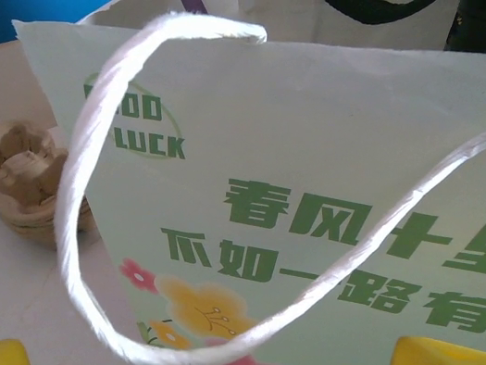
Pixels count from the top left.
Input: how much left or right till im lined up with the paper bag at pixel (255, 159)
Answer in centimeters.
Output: 1.4 cm right
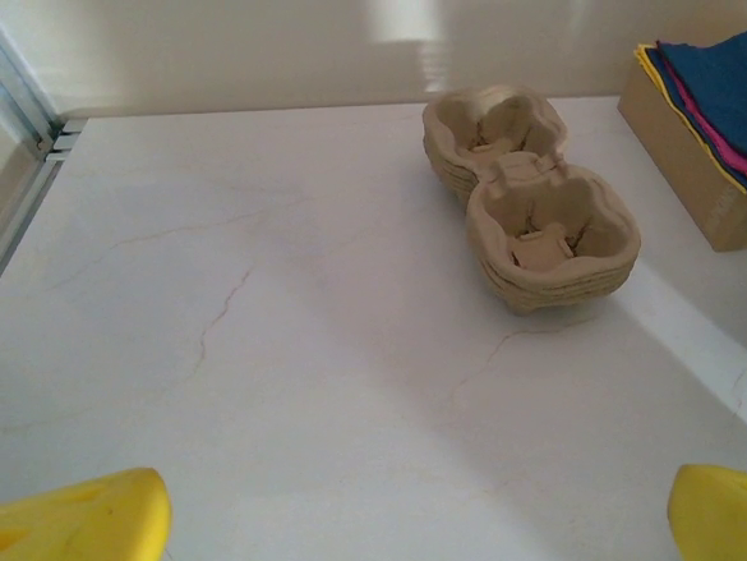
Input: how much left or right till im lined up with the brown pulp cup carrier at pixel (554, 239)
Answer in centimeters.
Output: 10.6 cm right
